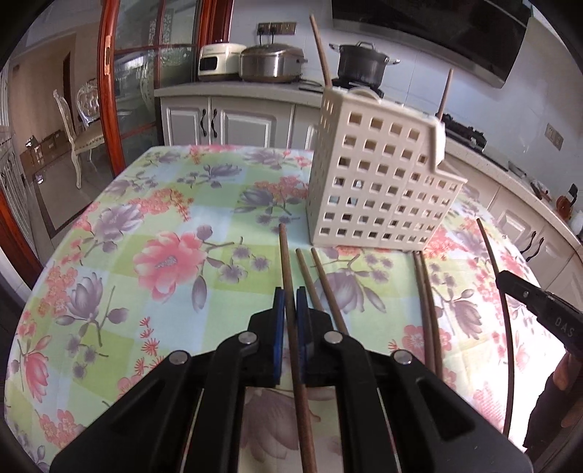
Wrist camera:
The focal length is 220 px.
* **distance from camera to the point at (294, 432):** 4.1 inches
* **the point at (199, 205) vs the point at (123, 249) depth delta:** 2.6 inches
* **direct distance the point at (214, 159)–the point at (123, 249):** 9.1 inches
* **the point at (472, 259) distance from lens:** 9.9 inches
